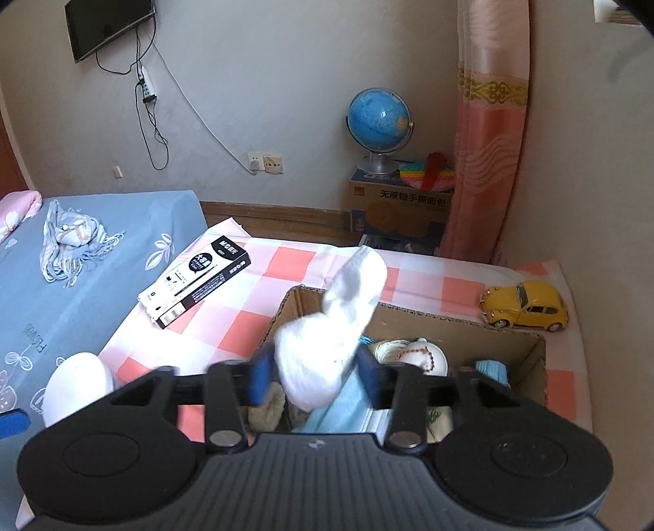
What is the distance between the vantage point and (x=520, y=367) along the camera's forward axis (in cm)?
22.2

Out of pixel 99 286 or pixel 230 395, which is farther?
pixel 99 286

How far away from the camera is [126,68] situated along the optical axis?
3.386ft

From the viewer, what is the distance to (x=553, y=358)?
251 mm

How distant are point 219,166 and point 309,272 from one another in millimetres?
1209

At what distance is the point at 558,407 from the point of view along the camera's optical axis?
0.692ft

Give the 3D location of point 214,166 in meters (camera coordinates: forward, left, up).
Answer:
(1.367, 0.504, 0.561)

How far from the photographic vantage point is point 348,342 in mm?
128

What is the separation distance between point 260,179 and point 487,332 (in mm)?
1299

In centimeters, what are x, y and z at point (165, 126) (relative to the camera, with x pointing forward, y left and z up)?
(125.2, 76.2, 77.5)

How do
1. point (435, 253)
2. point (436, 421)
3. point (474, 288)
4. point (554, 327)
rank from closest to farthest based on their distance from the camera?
point (436, 421)
point (554, 327)
point (474, 288)
point (435, 253)

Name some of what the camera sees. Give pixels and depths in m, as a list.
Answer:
- scarf (70, 237): 0.638 m
- white-lidded jar (78, 380): 0.218 m
- yellow toy car (525, 304): 0.267 m
- white sock (323, 347): 0.122 m
- black pen box (196, 282): 0.372 m
- cardboard box (449, 323): 0.233 m

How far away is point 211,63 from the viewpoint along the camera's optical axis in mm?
977

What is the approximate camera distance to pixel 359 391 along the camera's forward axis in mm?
210

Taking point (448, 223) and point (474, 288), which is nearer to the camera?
point (474, 288)

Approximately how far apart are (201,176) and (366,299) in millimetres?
1537

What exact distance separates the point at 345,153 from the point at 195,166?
79.3 cm

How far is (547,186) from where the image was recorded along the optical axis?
1.366ft
